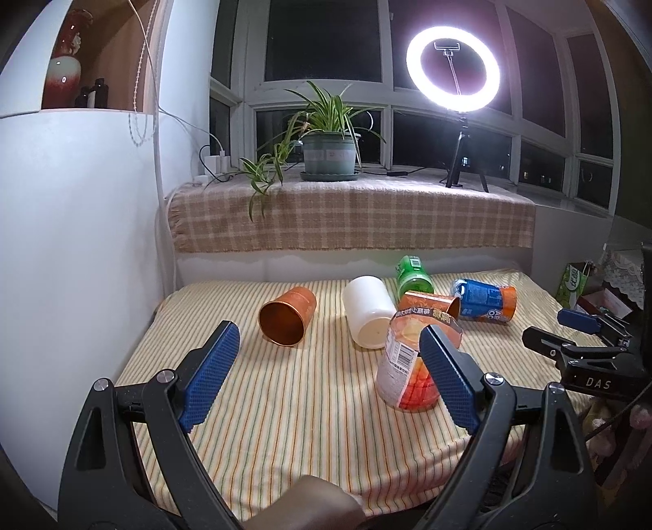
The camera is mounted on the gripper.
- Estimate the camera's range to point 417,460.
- about 16.9 cm
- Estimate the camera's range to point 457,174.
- about 55.3 cm
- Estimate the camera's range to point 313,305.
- about 37.4 cm
